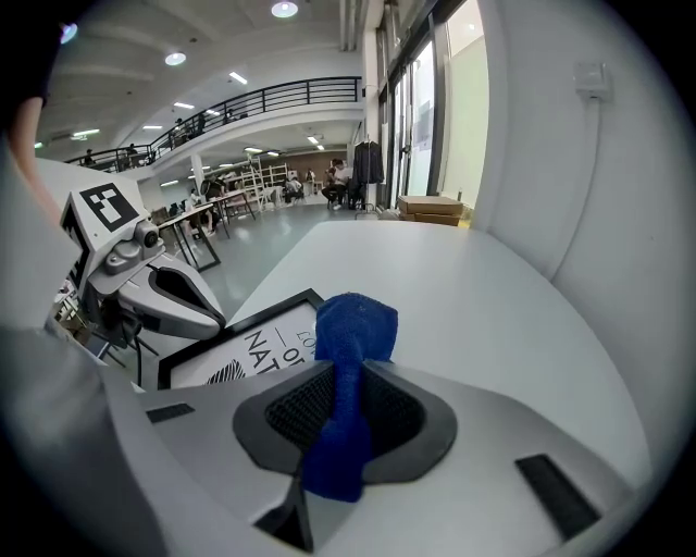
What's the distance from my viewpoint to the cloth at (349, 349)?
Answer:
roughly 10.6 centimeters
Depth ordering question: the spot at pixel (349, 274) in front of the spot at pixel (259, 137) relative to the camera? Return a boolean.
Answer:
true
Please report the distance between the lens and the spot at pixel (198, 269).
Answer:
roughly 182.3 centimeters
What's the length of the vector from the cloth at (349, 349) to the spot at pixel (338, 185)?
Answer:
roughly 421.6 centimeters
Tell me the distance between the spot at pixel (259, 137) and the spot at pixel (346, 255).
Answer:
roughly 562.6 centimeters
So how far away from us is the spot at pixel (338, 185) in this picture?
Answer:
roughly 362.7 centimeters
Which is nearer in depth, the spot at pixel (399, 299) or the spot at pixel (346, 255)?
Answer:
the spot at pixel (399, 299)
